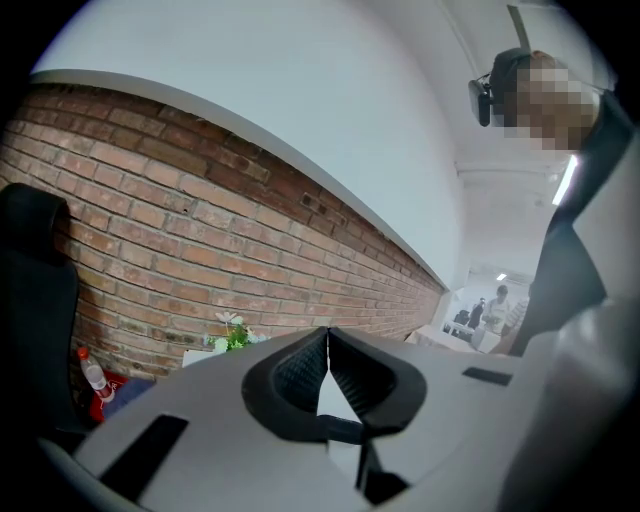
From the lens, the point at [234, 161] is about 375 mm away.
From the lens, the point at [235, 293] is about 453 mm away.
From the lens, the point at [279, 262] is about 525 mm away.
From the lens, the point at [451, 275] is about 1934 mm away.
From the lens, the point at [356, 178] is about 467 mm away.
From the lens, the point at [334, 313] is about 739 mm away.
